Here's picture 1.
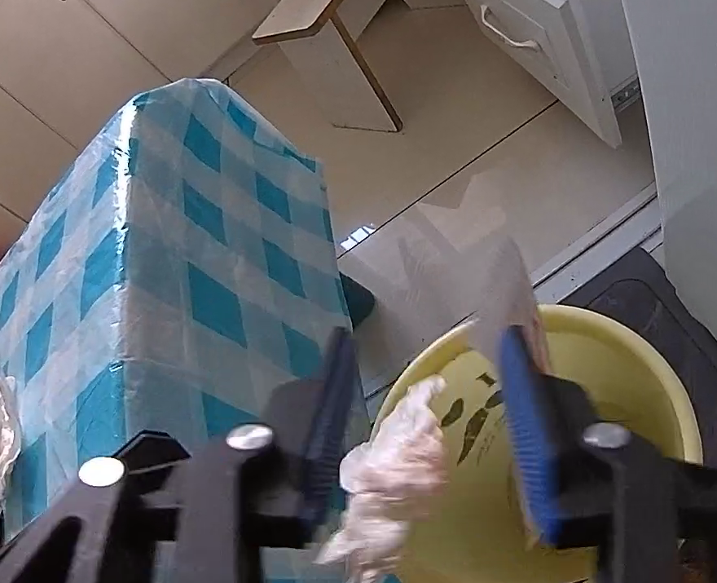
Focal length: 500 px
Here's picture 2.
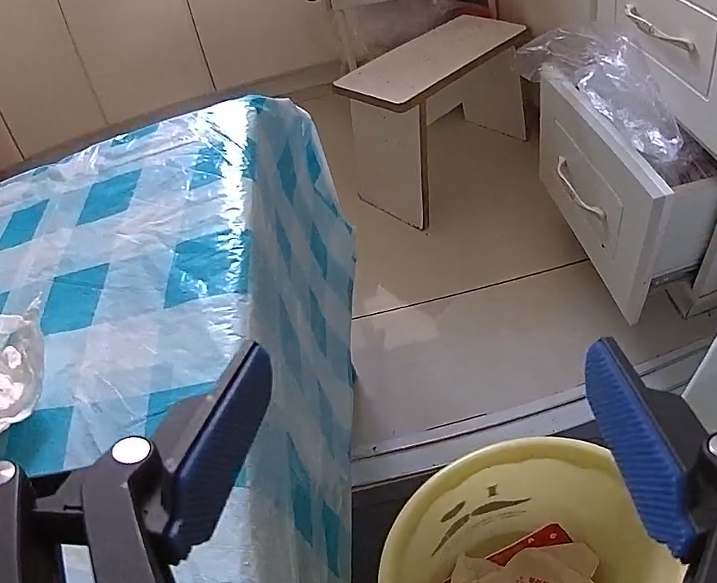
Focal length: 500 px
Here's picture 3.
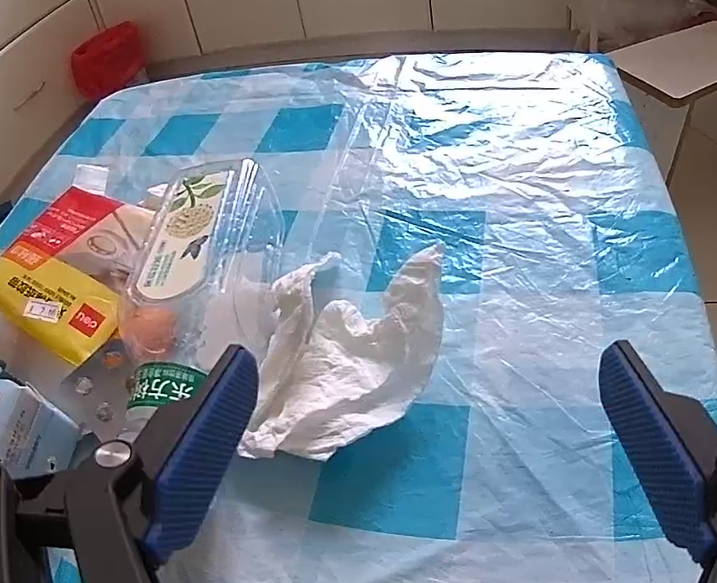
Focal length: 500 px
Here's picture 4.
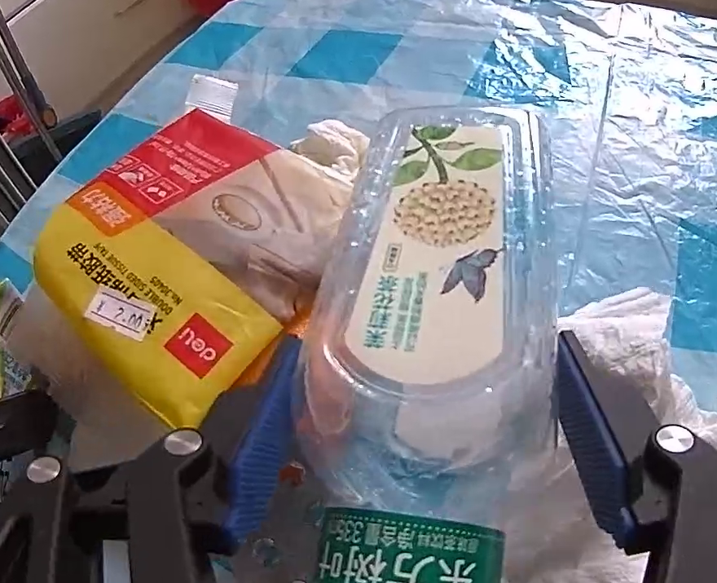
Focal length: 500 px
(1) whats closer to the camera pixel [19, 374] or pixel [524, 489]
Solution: That would be pixel [524, 489].
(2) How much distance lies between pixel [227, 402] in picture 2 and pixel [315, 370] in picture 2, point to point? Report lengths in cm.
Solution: It's about 35.0 cm.
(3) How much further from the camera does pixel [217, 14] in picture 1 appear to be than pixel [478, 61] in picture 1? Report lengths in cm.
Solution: Something like 36.0 cm.
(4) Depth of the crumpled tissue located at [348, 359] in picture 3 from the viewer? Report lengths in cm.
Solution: The depth is 20.8 cm.
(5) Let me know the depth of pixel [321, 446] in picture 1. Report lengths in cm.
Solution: Roughly 8.3 cm from the viewpoint.
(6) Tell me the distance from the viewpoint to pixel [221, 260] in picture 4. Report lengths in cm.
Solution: It's roughly 15.2 cm from the lens.
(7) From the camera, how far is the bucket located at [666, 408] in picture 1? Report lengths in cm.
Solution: Close to 25.5 cm.
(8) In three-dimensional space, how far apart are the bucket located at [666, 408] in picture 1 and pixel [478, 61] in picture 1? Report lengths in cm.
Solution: I get 71.9 cm.
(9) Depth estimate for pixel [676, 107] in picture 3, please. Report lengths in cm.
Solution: The camera is 56.7 cm from pixel [676, 107] in picture 3.
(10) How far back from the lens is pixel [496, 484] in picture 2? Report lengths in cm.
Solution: It's 40.2 cm away.
